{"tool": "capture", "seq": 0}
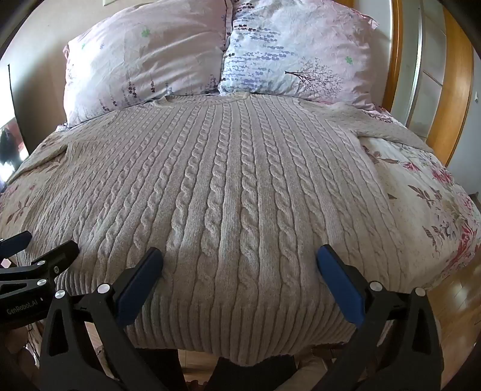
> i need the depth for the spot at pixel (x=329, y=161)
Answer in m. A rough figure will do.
0.17
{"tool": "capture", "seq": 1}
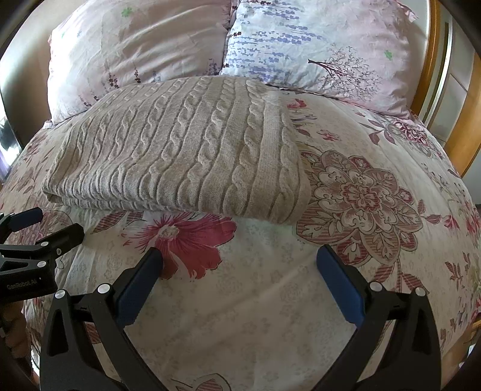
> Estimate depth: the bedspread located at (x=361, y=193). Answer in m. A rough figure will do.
0.14
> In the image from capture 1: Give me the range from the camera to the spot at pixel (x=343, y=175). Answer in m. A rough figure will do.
0.16
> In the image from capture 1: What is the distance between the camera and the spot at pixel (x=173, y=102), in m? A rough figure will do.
0.15
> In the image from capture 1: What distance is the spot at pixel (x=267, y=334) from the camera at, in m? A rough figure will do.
0.08
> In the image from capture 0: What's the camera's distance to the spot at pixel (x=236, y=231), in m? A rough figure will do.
0.11
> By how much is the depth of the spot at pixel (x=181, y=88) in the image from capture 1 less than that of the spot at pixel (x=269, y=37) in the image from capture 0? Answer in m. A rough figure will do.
0.15
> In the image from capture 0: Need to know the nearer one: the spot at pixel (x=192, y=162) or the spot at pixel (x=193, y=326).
spot at pixel (x=193, y=326)
